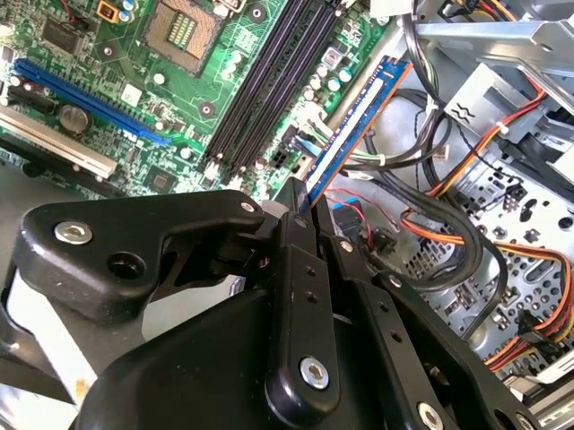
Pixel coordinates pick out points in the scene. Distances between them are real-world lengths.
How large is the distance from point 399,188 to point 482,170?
0.099 metres

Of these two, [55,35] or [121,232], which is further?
[55,35]

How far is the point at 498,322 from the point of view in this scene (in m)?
0.234

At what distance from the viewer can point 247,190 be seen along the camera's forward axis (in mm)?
296

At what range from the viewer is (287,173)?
0.948 feet

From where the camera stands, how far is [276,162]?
27.2 cm

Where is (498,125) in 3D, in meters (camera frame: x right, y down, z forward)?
(0.138, -0.058, 0.229)

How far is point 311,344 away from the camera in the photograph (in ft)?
0.225

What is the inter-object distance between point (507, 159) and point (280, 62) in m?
0.204

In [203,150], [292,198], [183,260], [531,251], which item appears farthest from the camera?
[203,150]

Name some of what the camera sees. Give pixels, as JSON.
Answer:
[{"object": "ram", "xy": [352, 121]}]

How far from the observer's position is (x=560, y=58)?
142mm

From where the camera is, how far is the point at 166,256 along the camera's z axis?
0.288 feet

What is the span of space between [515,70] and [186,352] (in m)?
0.279

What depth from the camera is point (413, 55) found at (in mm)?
220

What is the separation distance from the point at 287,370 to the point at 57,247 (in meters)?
0.047

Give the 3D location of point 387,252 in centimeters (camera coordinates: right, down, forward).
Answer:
(8.6, 3.2, 29.9)

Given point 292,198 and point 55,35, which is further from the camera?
point 55,35
